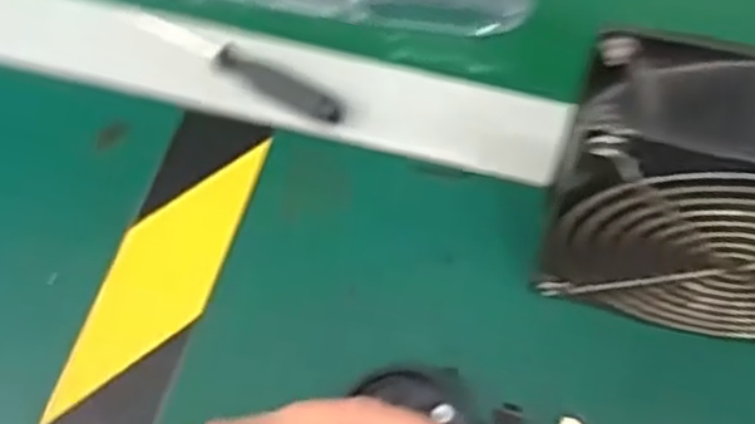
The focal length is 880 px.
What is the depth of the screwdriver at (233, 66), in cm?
37.3
